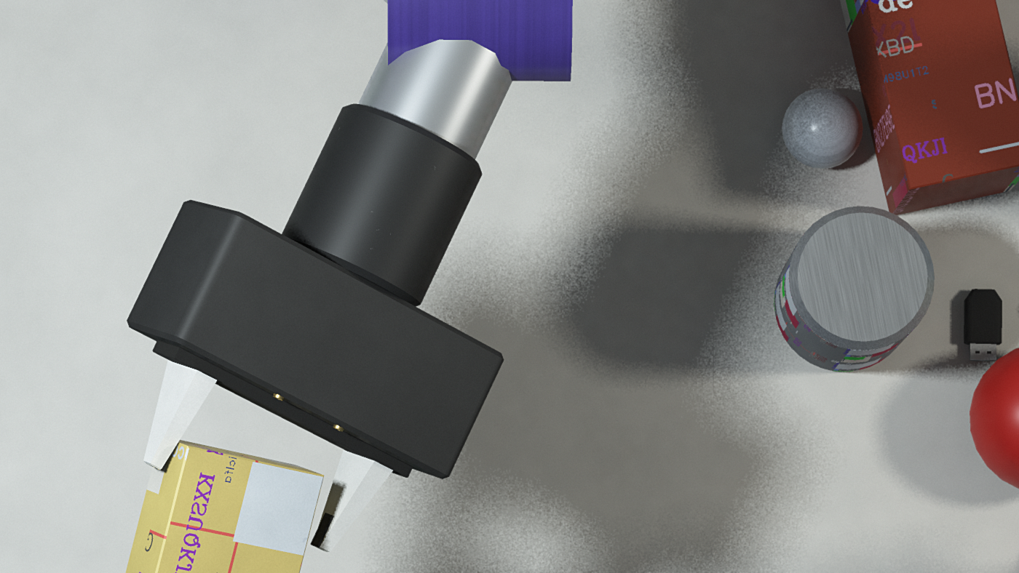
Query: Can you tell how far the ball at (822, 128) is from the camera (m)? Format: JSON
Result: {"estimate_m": 2.05}
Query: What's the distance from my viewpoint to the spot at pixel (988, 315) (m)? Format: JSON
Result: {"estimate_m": 2.07}
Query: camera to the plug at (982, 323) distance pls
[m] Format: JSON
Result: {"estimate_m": 2.07}
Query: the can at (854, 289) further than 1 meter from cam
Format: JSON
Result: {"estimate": true}
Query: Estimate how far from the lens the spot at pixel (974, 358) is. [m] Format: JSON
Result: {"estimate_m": 2.07}
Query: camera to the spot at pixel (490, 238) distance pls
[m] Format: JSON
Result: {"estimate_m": 2.09}
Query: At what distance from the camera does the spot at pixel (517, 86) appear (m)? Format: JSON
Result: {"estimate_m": 2.10}
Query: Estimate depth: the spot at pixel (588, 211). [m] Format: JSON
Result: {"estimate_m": 2.09}
